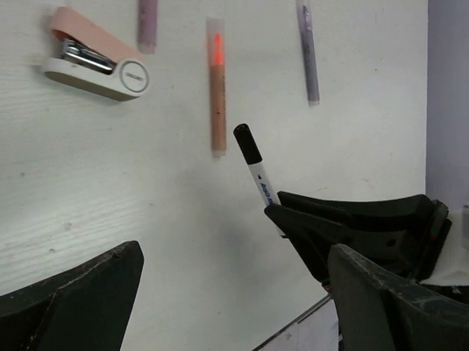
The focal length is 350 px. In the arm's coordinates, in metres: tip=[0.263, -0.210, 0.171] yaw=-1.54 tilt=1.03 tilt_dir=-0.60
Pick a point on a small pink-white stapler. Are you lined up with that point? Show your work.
Small pink-white stapler: pixel (94, 66)
Going straight down, the gripper lands at: (98, 217)
Gap right in the image ≈ -0.008 m
Gap up in the image ≈ 0.102 m
Image right, in the arm's axes = (cos(yaw), sin(yaw)) = (cos(-1.54), sin(-1.54)) = (0.031, -1.000)
Image up, in the arm's axes = (-sin(yaw), cos(yaw)) = (1.000, 0.031)
Move = gap right × image right + gap up × image up = -0.008 × (0.031, -1.000) + 0.102 × (1.000, 0.031) = (0.102, 0.011) m
Goal = tip + move = (0.263, -0.210) + (0.102, 0.011) = (0.365, -0.199) m
Distance to move = √(0.102² + 0.011²) = 0.103 m
Lined up (within 0.02 m)? 0.103 ≥ 0.02, so no
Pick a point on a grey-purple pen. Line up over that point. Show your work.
Grey-purple pen: pixel (308, 50)
Going straight down, the gripper lands at: (98, 217)
Gap right in the image ≈ 0.233 m
Gap up in the image ≈ 0.170 m
Image right, in the arm's axes = (cos(yaw), sin(yaw)) = (cos(-1.54), sin(-1.54)) = (0.031, -1.000)
Image up, in the arm's axes = (-sin(yaw), cos(yaw)) = (1.000, 0.031)
Move = gap right × image right + gap up × image up = 0.233 × (0.031, -1.000) + 0.170 × (1.000, 0.031) = (0.177, -0.228) m
Goal = tip + move = (0.263, -0.210) + (0.177, -0.228) = (0.440, -0.438) m
Distance to move = √(0.177² + (-0.228)²) = 0.289 m
Lined up before moving (within 0.02 m)? 0.289 ≥ 0.02, so no
